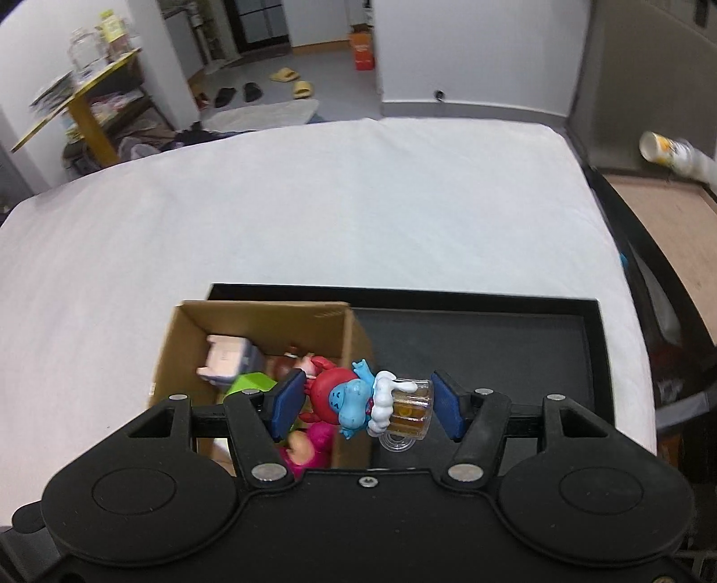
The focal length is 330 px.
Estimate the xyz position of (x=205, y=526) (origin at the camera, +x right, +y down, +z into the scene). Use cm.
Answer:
(-2.6, 3.6, 3.9)

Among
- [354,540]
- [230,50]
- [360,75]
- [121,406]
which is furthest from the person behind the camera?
[230,50]

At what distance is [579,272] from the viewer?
0.33 m

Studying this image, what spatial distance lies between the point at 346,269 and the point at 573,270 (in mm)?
263

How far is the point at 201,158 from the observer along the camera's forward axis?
21.72 inches

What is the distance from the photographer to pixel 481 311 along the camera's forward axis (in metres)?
0.31

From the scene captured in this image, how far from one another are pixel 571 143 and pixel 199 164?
4.815ft

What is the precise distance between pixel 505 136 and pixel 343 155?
272mm

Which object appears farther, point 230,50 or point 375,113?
point 230,50

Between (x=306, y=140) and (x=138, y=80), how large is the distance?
1.35 meters

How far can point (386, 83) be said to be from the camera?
1.25m

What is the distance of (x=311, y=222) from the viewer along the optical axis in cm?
41.4

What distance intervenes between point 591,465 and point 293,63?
260.7cm

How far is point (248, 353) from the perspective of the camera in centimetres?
27.1

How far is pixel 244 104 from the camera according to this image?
1621mm

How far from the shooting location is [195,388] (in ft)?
0.85

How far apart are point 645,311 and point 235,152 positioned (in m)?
0.71

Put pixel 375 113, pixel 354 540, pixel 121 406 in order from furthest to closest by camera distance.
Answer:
pixel 375 113, pixel 121 406, pixel 354 540

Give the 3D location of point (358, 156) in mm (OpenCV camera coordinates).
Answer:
(-16, -217, 481)

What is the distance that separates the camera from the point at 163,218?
46.9 centimetres

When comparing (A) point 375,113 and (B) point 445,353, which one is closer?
(B) point 445,353

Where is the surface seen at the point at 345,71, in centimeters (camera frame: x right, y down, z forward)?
(-14.2, -138.8, 170.8)

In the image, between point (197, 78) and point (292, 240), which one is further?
point (197, 78)
